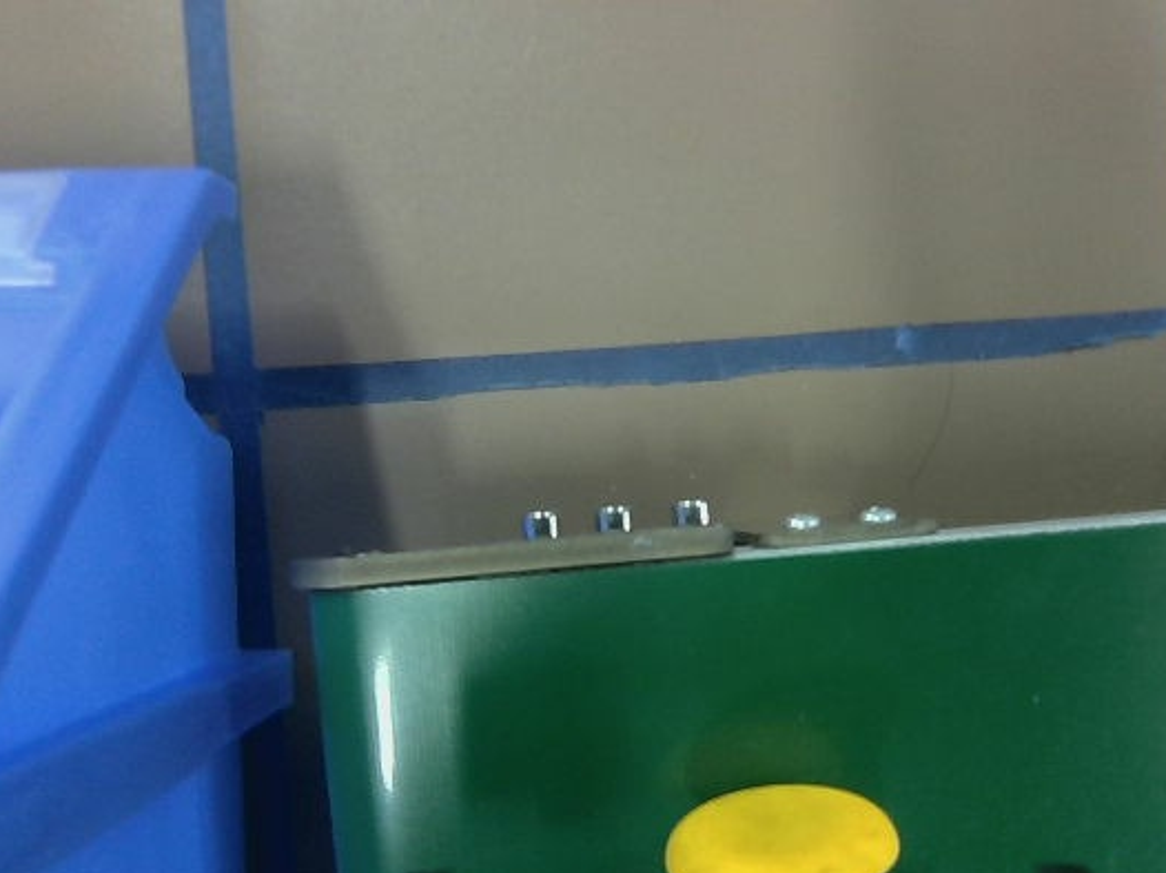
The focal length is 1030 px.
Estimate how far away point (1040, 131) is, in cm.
26.1
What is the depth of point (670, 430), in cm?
26.0
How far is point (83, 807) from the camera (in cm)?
15.4
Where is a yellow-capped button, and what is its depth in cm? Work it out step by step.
Location: (788, 847)
Endpoints: (666, 850), (898, 850)
Size in pixels = 898 - 666 = 232 px
True size ≈ 4.1 cm
Depth = focal length * true size / size in pixels = 1030 * 4.1 / 232 = 18.2 cm
